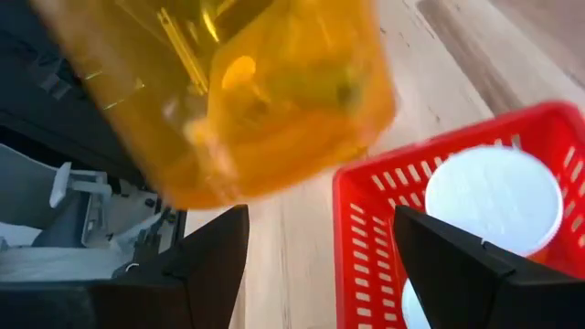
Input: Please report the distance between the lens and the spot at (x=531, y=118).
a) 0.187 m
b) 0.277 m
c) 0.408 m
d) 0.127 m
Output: d) 0.127 m
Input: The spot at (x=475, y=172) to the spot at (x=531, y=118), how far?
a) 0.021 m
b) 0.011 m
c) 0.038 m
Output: c) 0.038 m
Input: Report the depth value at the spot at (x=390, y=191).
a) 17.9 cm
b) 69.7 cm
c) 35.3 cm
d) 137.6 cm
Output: a) 17.9 cm
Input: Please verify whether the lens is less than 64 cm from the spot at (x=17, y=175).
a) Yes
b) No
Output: b) No
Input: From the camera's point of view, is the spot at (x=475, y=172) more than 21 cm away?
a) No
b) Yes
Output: a) No
